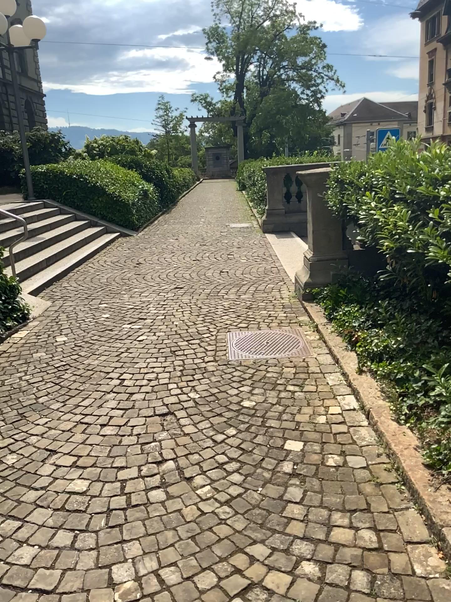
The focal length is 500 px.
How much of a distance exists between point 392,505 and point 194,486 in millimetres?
919

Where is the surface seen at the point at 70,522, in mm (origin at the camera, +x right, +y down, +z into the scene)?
(-689, 1017, 2232)

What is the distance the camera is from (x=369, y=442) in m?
2.74

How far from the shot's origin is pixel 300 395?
338cm

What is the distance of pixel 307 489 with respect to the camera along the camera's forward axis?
239 centimetres

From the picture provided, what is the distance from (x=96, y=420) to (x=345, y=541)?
1.71 metres

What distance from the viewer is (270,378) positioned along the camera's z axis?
3660 mm

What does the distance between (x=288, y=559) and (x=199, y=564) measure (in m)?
0.35

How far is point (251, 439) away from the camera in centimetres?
286

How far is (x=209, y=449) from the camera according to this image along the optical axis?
109 inches

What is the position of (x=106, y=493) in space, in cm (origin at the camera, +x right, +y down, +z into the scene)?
(-58, 96, 242)

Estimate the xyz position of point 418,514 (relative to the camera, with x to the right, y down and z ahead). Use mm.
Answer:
(828, 942, 2135)

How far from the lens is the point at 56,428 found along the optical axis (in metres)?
3.06

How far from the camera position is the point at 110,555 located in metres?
2.03

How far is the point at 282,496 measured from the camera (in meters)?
2.35

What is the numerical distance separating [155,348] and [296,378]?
141 cm

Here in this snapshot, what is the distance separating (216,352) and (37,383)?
4.70 feet
